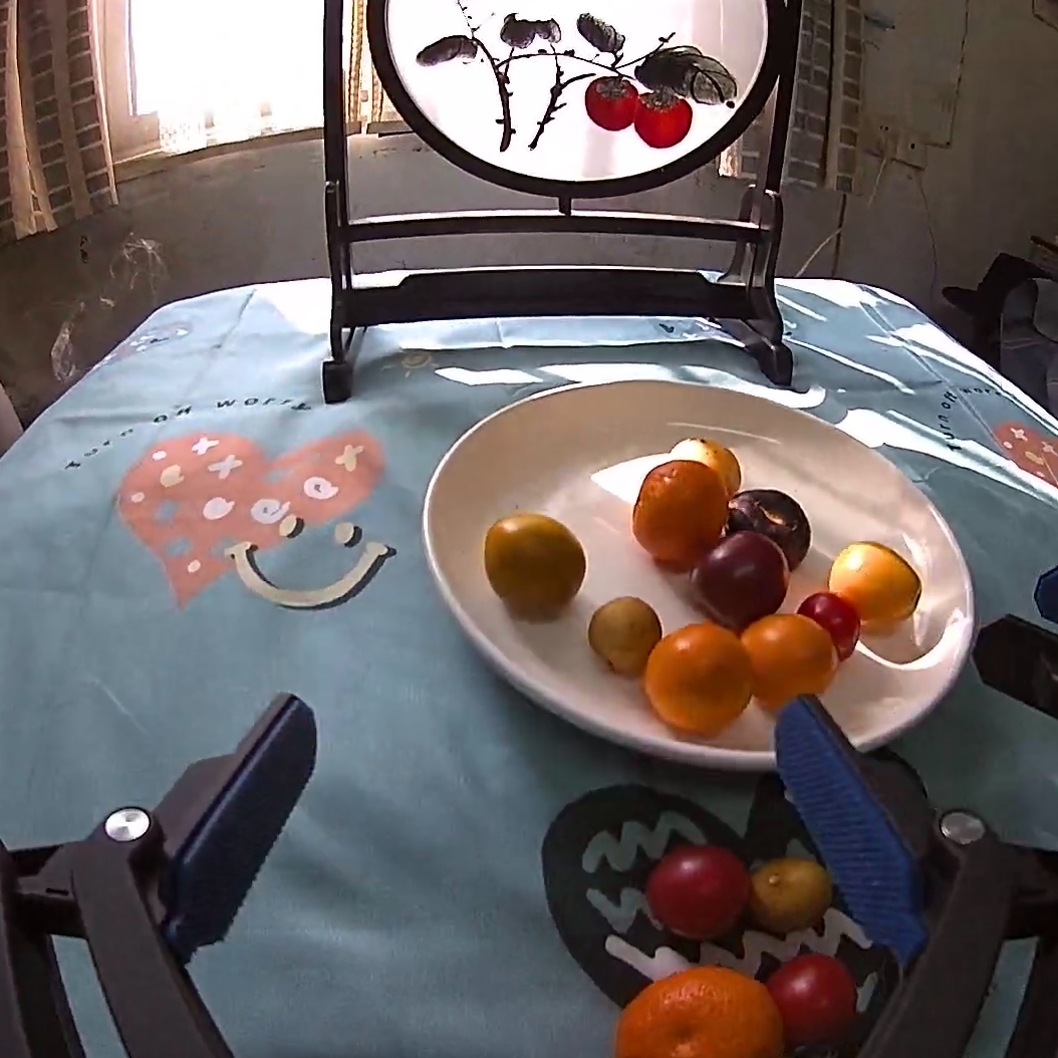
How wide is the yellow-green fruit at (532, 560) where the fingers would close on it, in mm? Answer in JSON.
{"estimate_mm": 38}
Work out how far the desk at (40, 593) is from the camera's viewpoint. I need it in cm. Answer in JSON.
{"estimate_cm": 22.9}
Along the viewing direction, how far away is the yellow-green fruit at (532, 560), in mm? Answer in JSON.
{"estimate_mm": 235}
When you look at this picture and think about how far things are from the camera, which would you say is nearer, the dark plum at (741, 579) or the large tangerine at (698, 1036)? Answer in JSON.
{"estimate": "large tangerine"}
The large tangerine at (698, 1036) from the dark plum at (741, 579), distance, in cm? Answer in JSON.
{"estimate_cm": 17.0}
